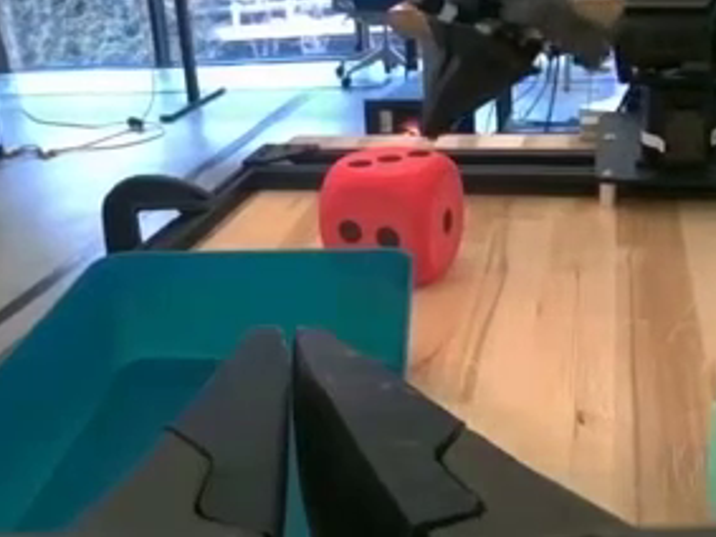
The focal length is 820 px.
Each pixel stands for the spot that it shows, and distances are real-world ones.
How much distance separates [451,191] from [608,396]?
19.3 cm

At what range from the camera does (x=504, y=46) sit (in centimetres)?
51.3

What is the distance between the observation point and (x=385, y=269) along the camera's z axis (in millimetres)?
457

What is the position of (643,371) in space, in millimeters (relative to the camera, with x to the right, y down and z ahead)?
(147, 53, 465)

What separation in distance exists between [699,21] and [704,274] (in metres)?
0.191

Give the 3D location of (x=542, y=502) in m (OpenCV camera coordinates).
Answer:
(0.013, 0.018, 0.066)

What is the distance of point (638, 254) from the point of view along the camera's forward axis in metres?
0.600

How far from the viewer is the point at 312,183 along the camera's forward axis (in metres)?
0.773

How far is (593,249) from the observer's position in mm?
614

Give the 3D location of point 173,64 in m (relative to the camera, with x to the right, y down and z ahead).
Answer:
(-1.158, -1.276, 4.969)

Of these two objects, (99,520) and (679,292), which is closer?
(99,520)

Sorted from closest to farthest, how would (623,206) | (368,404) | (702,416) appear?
(368,404) → (702,416) → (623,206)

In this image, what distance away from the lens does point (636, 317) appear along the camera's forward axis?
20.50 inches

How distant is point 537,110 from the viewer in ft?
10.236

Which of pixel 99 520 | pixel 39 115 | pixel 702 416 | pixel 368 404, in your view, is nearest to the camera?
pixel 99 520

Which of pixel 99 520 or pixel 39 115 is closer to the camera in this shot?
pixel 99 520

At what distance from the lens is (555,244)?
0.627 meters

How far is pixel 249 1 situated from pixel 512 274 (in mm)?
4532

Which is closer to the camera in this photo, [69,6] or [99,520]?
[99,520]

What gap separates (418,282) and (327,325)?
0.119 meters

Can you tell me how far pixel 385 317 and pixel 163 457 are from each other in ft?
1.297

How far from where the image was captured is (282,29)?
15.696ft

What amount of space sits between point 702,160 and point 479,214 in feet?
0.566
